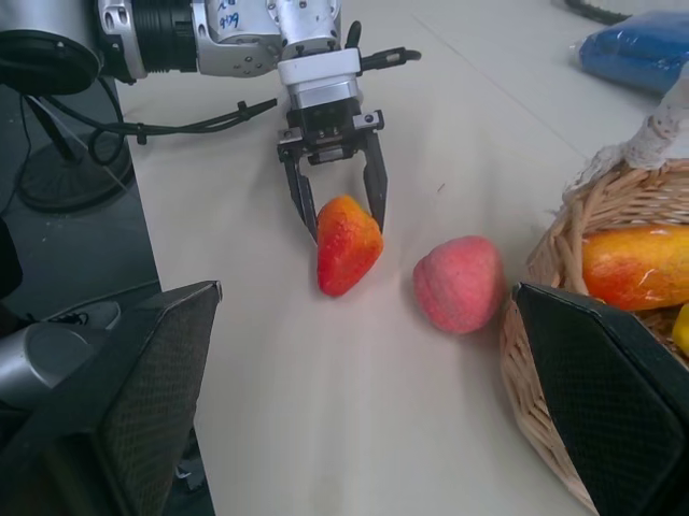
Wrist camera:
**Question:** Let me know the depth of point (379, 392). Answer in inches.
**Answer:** 10.8 inches.

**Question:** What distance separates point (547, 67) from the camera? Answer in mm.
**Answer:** 498 millimeters.

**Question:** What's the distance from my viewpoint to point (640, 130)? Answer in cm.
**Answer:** 23.1 centimeters.

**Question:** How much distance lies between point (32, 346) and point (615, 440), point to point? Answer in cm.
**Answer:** 42.0 centimeters.

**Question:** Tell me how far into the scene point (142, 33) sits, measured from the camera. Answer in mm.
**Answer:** 280 millimeters.

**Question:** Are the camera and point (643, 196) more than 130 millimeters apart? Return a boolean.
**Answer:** True

